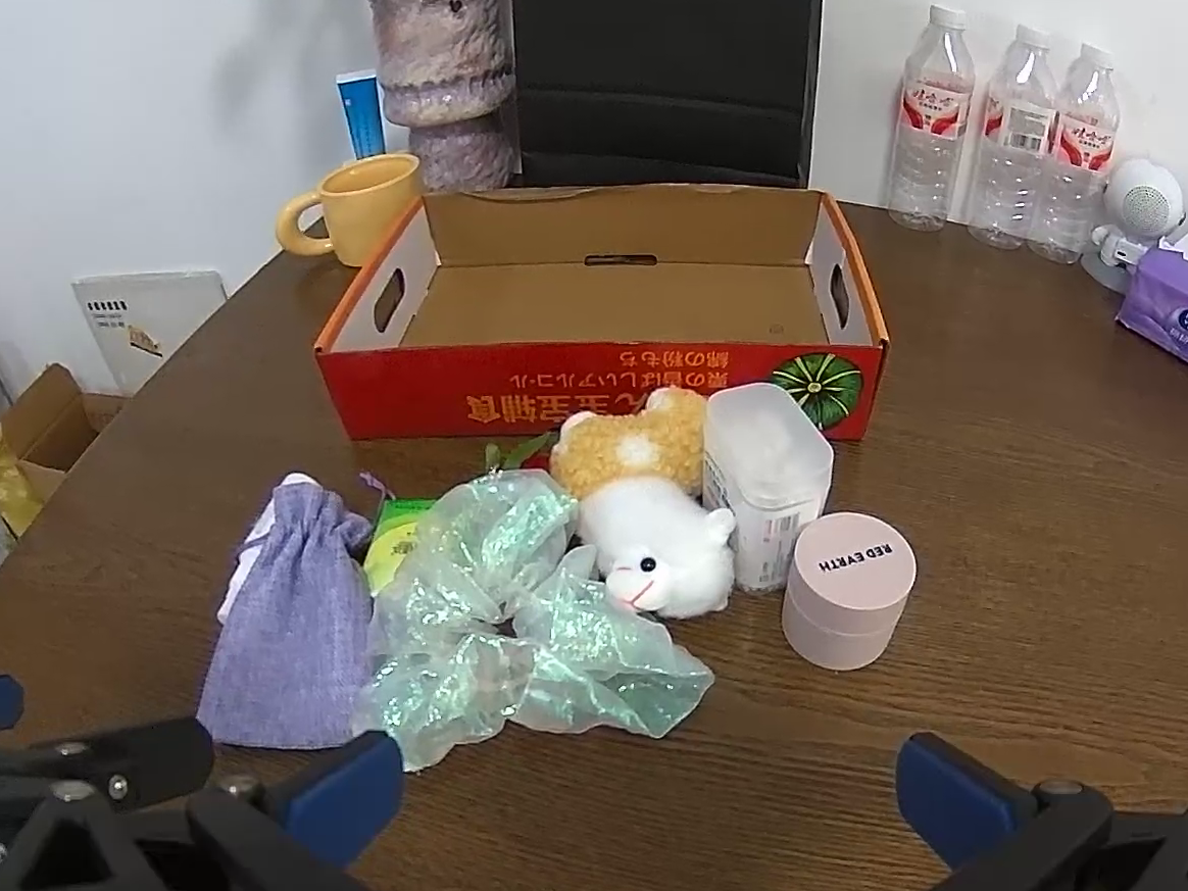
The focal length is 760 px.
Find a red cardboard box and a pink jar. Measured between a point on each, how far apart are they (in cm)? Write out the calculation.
Red cardboard box: pixel (507, 312), depth ≈ 54.8 cm
Pink jar: pixel (853, 571), depth ≈ 32.2 cm
Difference in the image plane ≈ 27.5 cm
Depth difference = 54.8 − 32.2 = 22.6 cm
Straight-line distance = √(difference in the image plane² + depth difference²) = √(27.5² + 22.6²) = 35.6 cm
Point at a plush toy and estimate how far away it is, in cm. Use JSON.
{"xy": [632, 474], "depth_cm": 36.1}
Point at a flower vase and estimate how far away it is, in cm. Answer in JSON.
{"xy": [439, 36], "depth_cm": 54.0}
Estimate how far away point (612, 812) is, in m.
0.307
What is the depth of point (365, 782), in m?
0.113
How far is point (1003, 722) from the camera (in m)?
0.329
